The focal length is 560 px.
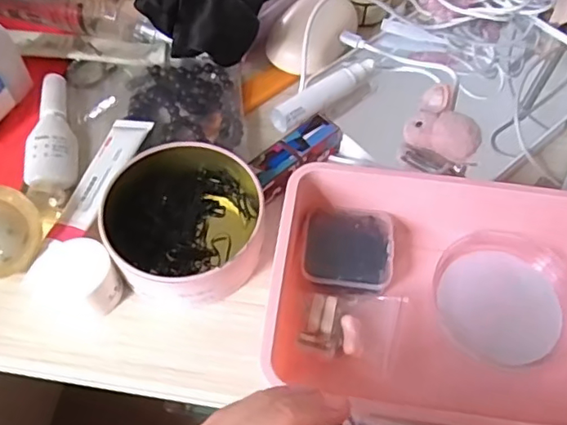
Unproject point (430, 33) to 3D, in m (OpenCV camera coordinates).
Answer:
(0.120, -0.145, 0.458)

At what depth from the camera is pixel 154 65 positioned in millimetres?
418

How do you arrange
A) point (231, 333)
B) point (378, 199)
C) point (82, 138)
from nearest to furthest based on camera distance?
point (231, 333), point (378, 199), point (82, 138)

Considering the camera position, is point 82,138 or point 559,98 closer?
point 82,138

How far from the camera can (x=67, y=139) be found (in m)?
0.387

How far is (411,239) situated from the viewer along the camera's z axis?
0.371m

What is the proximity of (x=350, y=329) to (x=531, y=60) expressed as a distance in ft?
0.990

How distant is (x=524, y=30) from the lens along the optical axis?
18.78 inches

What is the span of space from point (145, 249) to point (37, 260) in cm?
6.2

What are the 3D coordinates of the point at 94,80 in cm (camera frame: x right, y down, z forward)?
(-14.4, -10.1, 42.9)

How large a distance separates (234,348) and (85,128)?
0.198 metres

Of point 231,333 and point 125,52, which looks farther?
point 125,52

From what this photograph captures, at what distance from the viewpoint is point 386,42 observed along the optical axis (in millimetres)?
457

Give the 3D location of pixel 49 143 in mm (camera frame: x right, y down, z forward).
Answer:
(-158, -47, 380)

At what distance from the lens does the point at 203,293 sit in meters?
0.325

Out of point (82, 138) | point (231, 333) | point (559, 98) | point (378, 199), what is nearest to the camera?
point (231, 333)

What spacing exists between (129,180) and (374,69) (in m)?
0.194

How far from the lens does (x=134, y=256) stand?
0.340 m

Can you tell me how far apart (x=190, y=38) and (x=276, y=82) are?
0.080 m

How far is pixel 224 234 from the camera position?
0.367 metres

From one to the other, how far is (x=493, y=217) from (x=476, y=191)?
0.020 m

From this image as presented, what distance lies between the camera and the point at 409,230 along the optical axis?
37.2 centimetres

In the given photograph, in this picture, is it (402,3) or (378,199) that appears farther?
(402,3)
